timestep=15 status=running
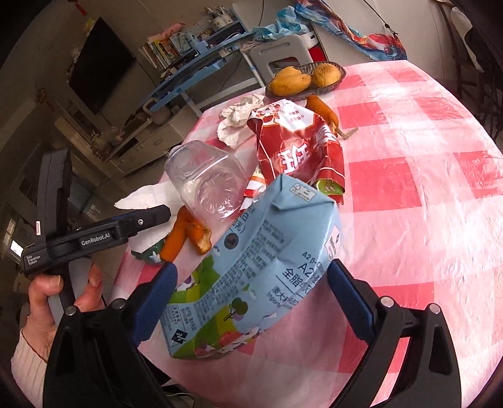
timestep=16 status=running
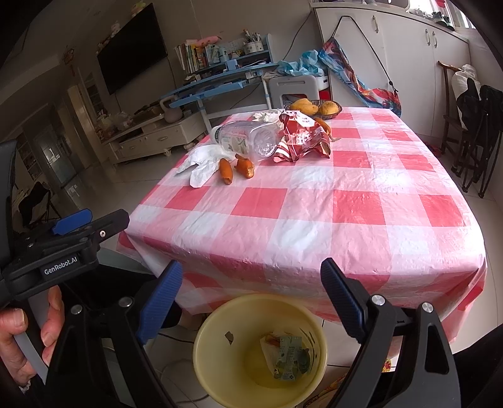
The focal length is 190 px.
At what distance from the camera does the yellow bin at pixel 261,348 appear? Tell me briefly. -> Close to 412 millimetres.
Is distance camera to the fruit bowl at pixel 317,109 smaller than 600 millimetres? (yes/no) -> yes
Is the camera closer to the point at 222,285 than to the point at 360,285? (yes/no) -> no
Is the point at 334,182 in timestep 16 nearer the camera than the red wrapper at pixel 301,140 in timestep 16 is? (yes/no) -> yes
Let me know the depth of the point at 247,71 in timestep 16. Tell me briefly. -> Somewhere near 885 millimetres.
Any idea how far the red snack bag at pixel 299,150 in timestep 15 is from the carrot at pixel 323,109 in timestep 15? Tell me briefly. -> 74 millimetres
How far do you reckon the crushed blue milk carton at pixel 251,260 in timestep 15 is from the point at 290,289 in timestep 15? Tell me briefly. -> 26 millimetres
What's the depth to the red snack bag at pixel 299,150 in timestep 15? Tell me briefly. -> About 150 millimetres.
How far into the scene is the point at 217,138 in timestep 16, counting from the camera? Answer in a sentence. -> The camera is 345 millimetres from the point at 217,138 in timestep 16.
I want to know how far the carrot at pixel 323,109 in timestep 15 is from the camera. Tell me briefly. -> Maybe 175 millimetres.
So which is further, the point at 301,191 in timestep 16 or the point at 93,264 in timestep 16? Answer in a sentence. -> That's the point at 301,191 in timestep 16.
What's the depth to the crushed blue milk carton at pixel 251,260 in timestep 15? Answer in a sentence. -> That's 97 millimetres.
